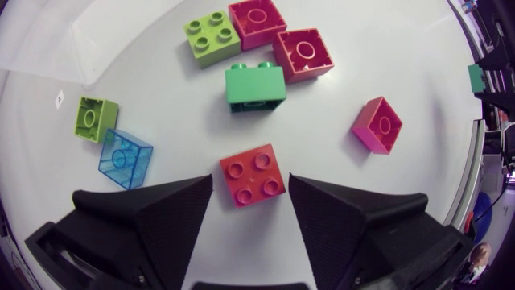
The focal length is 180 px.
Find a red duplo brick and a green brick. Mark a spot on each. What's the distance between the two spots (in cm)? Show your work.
Red duplo brick: at (253, 175), depth ~ 10.3 cm
Green brick: at (255, 84), depth ~ 9.4 cm
Gap across the image ~ 5.0 cm
Depth gap = 10.3 - 9.4 = 0.9 cm
Total distance = sqrt(gap across the image**2 + depth gap**2) = sqrt(5.0**2 + 0.9**2) = 5.1 cm
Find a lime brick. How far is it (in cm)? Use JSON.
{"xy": [213, 36], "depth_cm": 10.7}
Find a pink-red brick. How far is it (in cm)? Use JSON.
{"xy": [377, 124], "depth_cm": 11.2}
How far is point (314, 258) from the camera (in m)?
0.066
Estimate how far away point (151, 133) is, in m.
0.120
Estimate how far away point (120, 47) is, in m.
0.121
